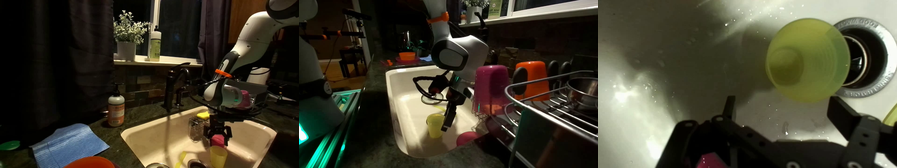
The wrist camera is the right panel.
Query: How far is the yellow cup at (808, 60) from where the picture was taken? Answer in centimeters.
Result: 21.1 centimeters
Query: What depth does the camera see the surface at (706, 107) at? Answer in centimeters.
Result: 23.6 centimeters
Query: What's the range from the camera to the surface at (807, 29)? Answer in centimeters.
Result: 16.0 centimeters
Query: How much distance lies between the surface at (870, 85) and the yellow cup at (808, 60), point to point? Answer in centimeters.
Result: 10.5 centimeters
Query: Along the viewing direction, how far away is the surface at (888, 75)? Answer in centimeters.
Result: 23.7 centimeters
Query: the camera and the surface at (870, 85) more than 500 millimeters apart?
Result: No
